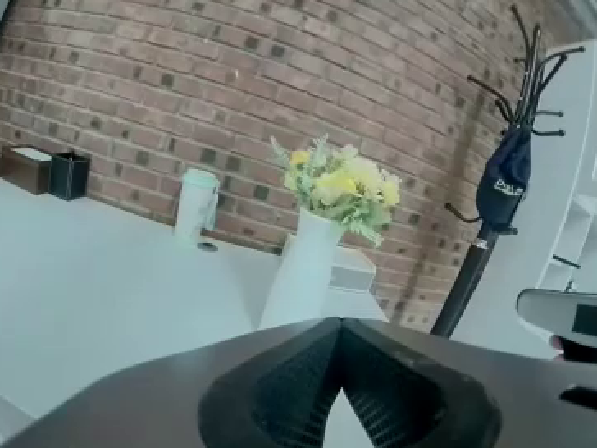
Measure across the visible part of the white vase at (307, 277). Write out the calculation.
Real span ≈ 8.0 cm
Edges: (279, 267), (328, 284)
Span in the image = √((328 - 279)² + (284 - 267)²) = 52 px
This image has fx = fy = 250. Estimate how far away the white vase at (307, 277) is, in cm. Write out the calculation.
Distance = focal length × real span / span in the image = 250 × 8.0 / 52 = 38.5 cm
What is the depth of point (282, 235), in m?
0.757
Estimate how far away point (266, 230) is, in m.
0.741
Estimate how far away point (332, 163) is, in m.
0.365
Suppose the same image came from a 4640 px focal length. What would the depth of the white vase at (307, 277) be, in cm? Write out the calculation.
Distance = focal length × real span / span in the image = 4640 × 8.0 / 52 = 713.8 cm
